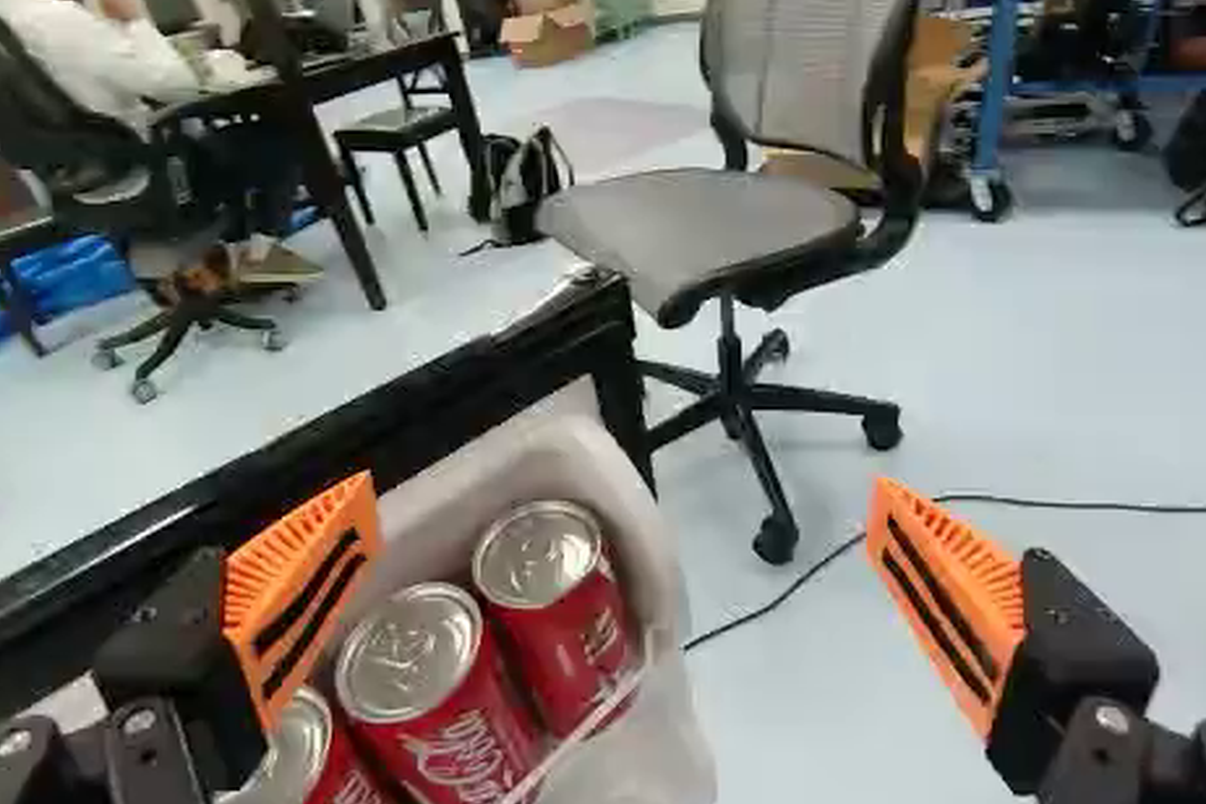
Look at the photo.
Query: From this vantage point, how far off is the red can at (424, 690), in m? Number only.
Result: 0.21
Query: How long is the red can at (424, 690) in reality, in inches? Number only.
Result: 3
